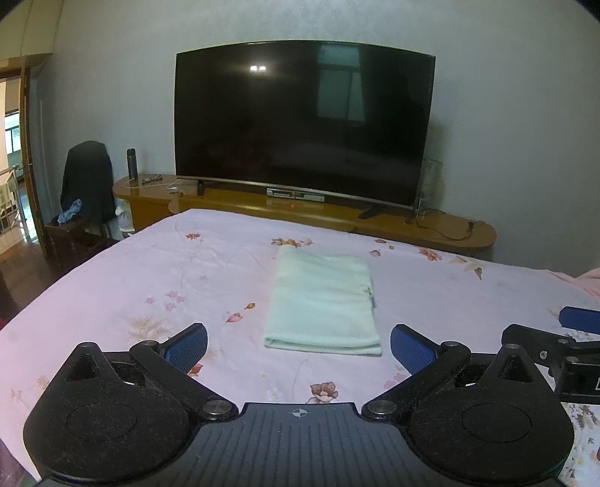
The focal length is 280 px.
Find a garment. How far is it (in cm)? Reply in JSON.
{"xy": [88, 168], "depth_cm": 159.8}
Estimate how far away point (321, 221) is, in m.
1.14
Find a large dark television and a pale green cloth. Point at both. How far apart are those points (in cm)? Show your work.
Large dark television: at (334, 119), depth ≈ 105.8 cm
Pale green cloth: at (321, 303), depth ≈ 47.0 cm
Difference in the image plane ≈ 65.9 cm
Depth difference = 105.8 - 47.0 = 58.8 cm
Straight-line distance = √(difference in the image plane² + depth difference²) = √(65.9² + 58.8²) = 88.3 cm
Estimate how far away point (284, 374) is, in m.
0.37
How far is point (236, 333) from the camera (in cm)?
43.1
